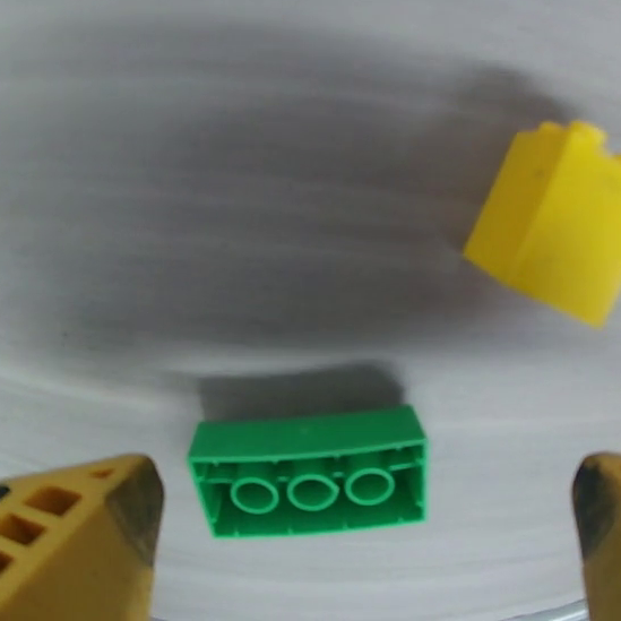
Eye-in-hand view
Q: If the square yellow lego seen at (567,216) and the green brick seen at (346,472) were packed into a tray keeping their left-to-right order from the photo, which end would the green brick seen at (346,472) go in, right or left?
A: Left.
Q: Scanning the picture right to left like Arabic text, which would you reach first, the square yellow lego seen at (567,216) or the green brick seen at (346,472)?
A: The square yellow lego.
